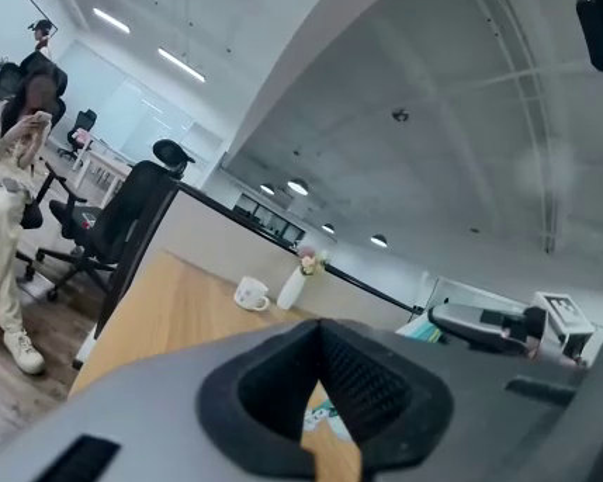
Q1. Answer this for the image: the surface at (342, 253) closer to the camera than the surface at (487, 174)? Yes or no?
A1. no

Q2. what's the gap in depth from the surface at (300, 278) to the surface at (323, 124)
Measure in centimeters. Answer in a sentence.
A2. Depth difference is 277 cm.

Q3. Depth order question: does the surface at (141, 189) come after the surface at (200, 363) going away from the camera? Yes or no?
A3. yes

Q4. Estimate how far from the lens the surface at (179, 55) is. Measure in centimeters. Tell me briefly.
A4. 316 cm, roughly.

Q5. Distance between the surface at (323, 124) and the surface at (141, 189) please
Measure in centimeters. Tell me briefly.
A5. roughly 364 cm

